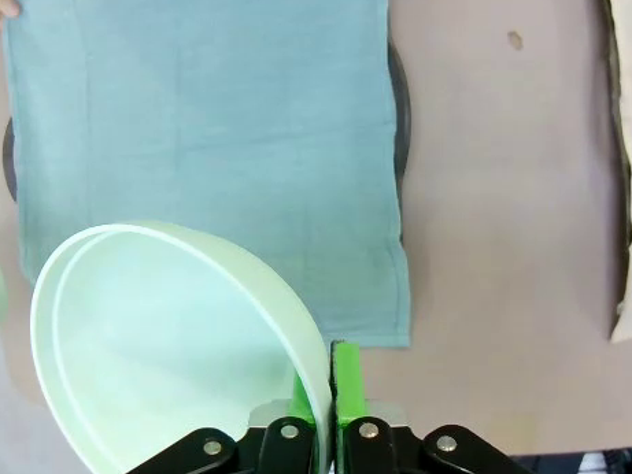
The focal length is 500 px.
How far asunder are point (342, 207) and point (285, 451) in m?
0.313

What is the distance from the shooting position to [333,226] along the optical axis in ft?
1.336

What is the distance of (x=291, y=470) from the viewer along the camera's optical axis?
93 millimetres

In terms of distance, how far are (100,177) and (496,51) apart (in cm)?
38.1

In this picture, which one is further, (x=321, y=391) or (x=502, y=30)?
(x=502, y=30)

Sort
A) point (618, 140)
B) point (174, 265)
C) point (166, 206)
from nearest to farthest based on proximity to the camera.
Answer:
point (174, 265)
point (618, 140)
point (166, 206)

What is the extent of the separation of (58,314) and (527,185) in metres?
0.339

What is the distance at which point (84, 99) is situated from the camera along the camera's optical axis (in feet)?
1.491

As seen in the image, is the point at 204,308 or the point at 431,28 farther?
the point at 431,28

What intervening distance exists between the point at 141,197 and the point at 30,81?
0.198 m

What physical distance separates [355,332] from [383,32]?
9.71 inches

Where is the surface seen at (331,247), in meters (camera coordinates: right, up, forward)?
(0.012, -0.008, 0.409)

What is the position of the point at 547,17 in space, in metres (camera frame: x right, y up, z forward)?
(0.186, 0.176, 0.343)

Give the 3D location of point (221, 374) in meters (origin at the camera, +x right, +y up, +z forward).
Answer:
(-0.034, -0.050, 0.173)

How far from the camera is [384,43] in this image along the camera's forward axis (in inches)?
14.22

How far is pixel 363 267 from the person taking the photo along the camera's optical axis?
39.9 centimetres

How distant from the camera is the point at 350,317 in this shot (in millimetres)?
413

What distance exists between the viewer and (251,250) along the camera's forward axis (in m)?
0.427

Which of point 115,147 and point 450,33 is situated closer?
point 450,33

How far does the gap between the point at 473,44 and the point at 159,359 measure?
0.329 m

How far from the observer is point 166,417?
7.05 inches

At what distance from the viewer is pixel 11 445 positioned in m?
1.762

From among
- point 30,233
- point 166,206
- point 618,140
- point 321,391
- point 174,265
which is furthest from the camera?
point 30,233
